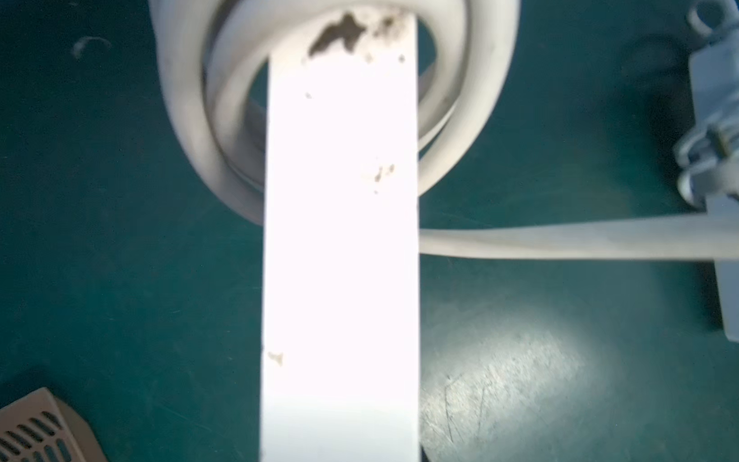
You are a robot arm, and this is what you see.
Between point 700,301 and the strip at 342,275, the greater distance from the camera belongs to point 700,301.
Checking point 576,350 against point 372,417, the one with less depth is point 372,417.
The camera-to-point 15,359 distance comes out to 22.1 cm.
